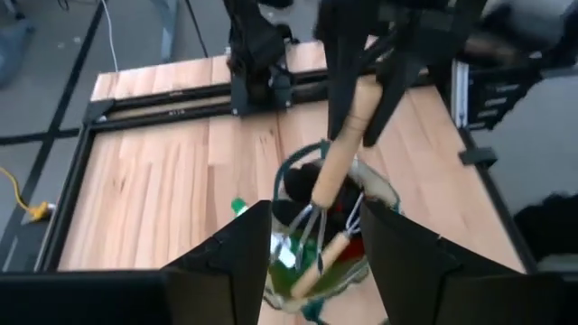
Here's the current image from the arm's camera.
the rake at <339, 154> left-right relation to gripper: right
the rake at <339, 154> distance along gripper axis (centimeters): 8.4
